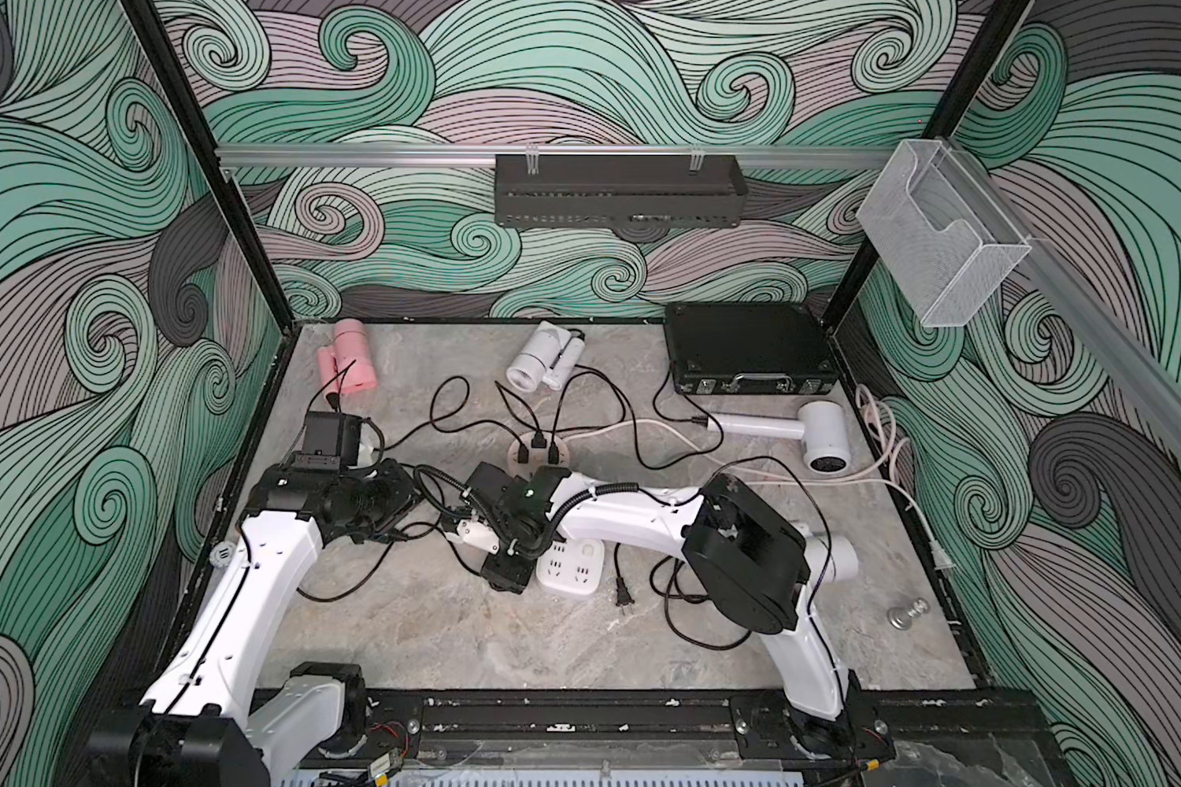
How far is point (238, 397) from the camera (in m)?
1.089
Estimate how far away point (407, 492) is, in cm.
70.9
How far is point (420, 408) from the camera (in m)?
1.093
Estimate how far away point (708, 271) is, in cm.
119.0
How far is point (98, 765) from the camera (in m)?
0.377
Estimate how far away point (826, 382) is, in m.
1.077
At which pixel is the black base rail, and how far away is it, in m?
(685, 728), 0.759 m
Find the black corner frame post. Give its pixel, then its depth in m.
(849, 297), 1.192 m
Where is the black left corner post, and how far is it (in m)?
(231, 195), 1.015 m
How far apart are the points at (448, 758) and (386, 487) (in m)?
0.356
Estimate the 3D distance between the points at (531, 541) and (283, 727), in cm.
30.0
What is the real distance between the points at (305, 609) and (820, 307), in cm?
115.7
